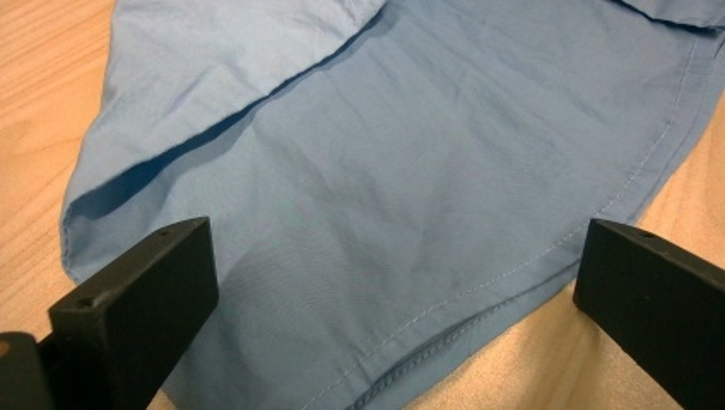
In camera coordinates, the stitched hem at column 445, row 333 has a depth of 9 centimeters.
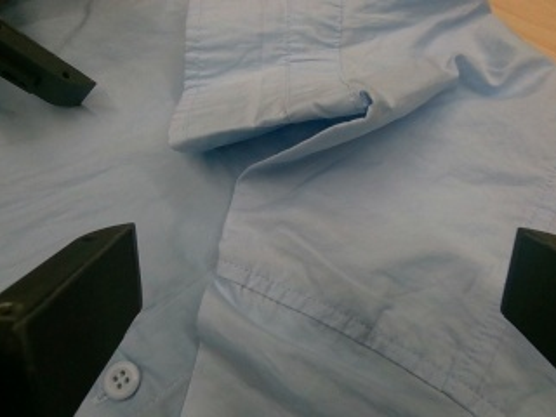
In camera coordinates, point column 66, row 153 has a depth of 17 centimeters.
